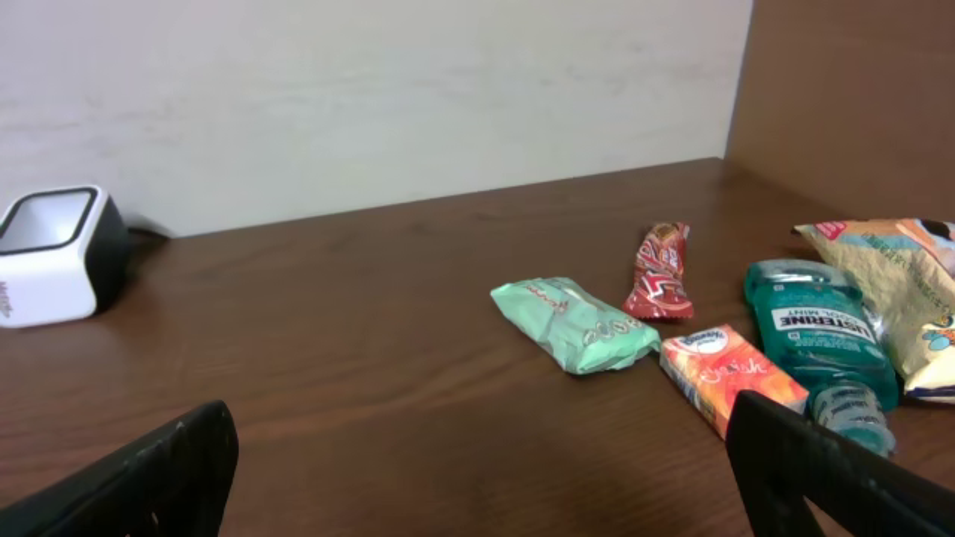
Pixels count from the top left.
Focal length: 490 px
Q1. Give an estimate of the distance between the teal mouthwash bottle at (803,297) and the red candy bar at (658,300). I need it in m. Number only.
A1. 0.098

Q2. What length does the green packet at (591,336) have? I need it in m. Number only.
A2. 0.115

